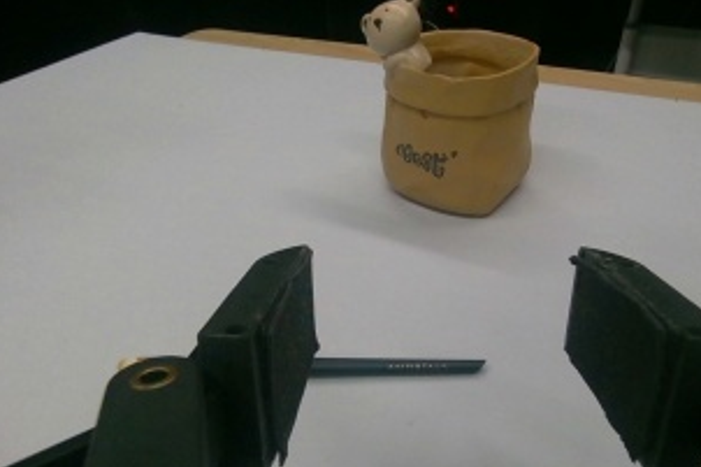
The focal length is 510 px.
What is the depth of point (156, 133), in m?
0.39
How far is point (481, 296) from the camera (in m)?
0.23
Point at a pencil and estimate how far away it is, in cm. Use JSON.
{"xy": [400, 368], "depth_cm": 19.9}
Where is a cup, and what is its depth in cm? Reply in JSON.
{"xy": [458, 119], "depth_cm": 23.9}
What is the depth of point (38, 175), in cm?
35.0
